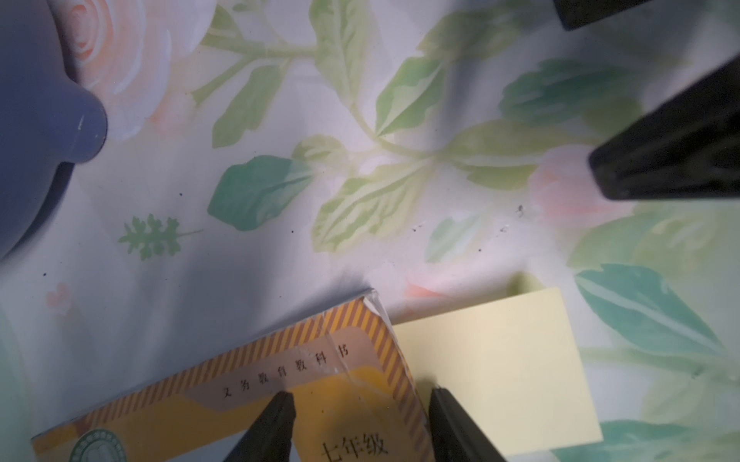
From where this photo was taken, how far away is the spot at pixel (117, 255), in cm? Depth: 13.2 centimetres.
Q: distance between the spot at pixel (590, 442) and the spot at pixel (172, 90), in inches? Around 8.9 inches, point to point.
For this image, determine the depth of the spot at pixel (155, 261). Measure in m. That's 0.129 metres.
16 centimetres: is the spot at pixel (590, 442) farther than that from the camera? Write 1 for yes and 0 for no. 0
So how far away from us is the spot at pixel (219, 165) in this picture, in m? Maybe 0.124 metres.
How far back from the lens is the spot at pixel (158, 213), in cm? 12.8 centimetres, roughly.
